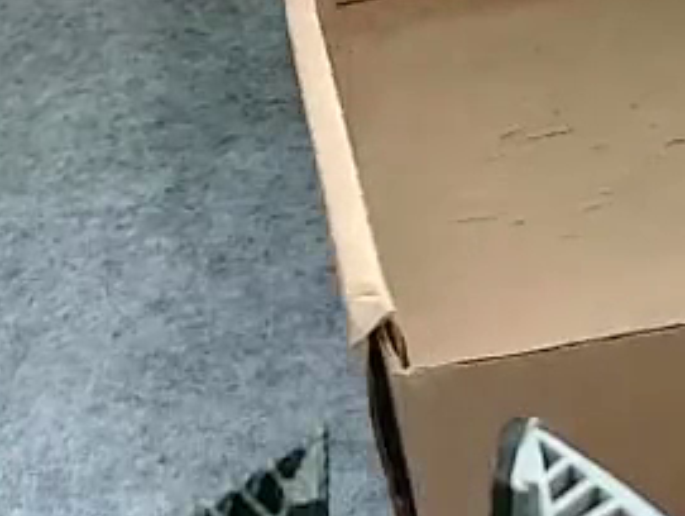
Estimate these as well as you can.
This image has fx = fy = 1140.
I need to know: is the spot at pixel [284, 203] nearer the camera than the spot at pixel [365, 39] is? Yes or no?
Answer:
yes
what is distance between the spot at pixel [94, 436] and the spot at pixel [557, 69]
Use a full sentence.
Answer:
The distance from the spot at pixel [94, 436] to the spot at pixel [557, 69] is 15.2 cm.
I'm trying to figure out if the spot at pixel [216, 26] or the spot at pixel [94, 436] is closer to the camera. Which? Use a full sentence.
Answer:
Of the spot at pixel [94, 436] and the spot at pixel [216, 26], the one nearer the lens is the spot at pixel [94, 436].
